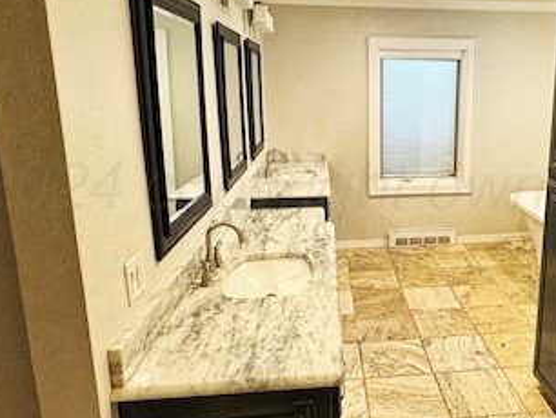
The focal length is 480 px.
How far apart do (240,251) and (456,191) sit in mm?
3059

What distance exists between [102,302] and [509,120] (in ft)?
14.0

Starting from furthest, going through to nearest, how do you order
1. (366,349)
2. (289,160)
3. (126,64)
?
1. (289,160)
2. (366,349)
3. (126,64)

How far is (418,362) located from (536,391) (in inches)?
26.8

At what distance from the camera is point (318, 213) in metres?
2.94

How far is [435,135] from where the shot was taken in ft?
15.1

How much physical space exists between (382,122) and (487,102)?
42.1 inches

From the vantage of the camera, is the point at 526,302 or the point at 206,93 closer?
the point at 206,93

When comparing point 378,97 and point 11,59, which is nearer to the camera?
point 11,59

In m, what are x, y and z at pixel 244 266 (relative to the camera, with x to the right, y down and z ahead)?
(-0.12, 0.25, 2.24)

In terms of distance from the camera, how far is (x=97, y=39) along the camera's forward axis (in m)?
1.28

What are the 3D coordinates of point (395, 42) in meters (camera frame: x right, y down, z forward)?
(1.11, -1.56, 4.33)

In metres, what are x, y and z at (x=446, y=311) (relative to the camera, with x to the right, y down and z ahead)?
(1.23, 0.75, 3.36)

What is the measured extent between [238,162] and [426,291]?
5.97 ft

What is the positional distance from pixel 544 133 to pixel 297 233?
3.27 metres

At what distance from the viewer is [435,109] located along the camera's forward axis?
4548 mm

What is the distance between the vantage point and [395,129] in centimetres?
462

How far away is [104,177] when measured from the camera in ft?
4.34

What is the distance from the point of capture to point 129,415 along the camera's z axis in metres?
1.36

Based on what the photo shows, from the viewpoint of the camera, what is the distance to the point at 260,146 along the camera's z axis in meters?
4.04

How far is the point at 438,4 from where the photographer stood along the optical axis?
4.16 m

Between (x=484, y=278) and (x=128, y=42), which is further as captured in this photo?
(x=484, y=278)

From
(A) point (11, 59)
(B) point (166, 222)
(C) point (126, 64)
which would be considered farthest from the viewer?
(B) point (166, 222)
